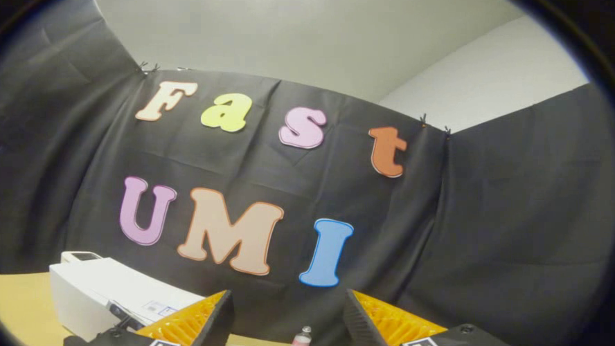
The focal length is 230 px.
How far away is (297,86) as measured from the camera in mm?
1012

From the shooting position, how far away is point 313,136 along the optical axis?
91.5cm

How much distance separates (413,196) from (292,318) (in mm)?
751

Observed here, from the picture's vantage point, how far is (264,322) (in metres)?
0.664

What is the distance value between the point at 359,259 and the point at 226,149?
2.368 ft

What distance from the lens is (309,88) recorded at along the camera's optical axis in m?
1.014

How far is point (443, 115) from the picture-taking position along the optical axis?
123.0 cm

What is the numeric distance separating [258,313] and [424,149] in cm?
109.4

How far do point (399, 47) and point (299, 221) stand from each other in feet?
5.952

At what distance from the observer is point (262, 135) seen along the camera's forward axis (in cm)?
89.6

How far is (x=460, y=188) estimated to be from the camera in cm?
77.5

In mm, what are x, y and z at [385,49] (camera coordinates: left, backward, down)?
(-684, -1570, -1230)

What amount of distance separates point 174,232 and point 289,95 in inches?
32.68

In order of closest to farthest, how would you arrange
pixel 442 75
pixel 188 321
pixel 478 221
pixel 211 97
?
1. pixel 188 321
2. pixel 478 221
3. pixel 211 97
4. pixel 442 75

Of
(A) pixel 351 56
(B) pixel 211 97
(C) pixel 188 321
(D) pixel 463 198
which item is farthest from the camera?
(A) pixel 351 56

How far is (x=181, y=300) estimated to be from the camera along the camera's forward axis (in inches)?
17.14

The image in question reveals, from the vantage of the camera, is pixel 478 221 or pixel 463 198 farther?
pixel 463 198

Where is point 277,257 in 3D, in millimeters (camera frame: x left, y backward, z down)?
(107, -750, 348)

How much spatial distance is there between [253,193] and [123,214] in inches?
23.48

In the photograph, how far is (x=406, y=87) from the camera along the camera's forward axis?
1.822 m

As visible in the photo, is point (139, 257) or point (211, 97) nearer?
point (139, 257)

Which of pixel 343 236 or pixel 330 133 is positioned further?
pixel 330 133

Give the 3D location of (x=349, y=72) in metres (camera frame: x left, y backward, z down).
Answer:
(-0.413, -1.924, -1.106)
